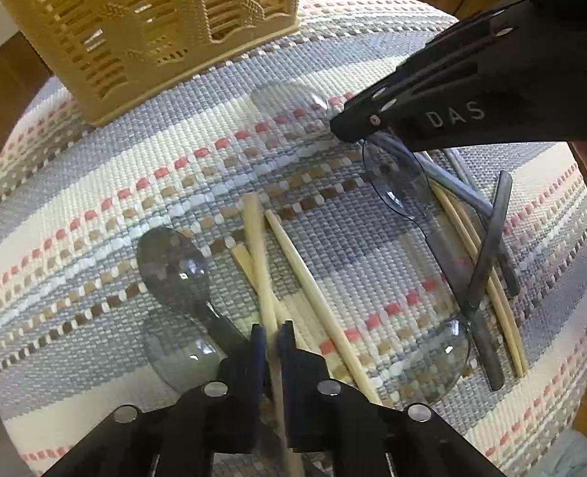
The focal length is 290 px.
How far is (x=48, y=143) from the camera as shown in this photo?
0.15 metres

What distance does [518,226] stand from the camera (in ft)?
0.52

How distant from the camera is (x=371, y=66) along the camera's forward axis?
0.19 meters

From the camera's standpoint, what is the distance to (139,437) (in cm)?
5.5

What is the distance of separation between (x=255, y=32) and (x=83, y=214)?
0.17 meters

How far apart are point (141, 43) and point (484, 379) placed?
28.3cm

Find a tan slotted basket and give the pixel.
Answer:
(160,19)

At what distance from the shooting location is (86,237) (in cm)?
13.7

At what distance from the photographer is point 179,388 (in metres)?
0.12

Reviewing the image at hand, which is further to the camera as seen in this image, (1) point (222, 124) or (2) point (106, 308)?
(1) point (222, 124)

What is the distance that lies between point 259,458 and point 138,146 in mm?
189

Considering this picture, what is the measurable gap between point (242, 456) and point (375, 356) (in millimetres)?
83

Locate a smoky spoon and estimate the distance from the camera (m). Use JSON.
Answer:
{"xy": [174, 264], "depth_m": 0.136}

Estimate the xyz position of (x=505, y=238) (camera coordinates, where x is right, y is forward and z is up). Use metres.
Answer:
(0.141, 0.155, 0.003)

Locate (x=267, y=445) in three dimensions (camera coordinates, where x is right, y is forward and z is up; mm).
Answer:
(-11, 113, -99)

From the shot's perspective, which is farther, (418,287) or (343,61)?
(343,61)

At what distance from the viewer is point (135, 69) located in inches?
5.55

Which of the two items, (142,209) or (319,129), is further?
(319,129)

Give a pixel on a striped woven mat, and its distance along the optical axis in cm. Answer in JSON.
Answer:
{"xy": [84, 174], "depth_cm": 14.8}

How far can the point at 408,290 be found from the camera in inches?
5.53
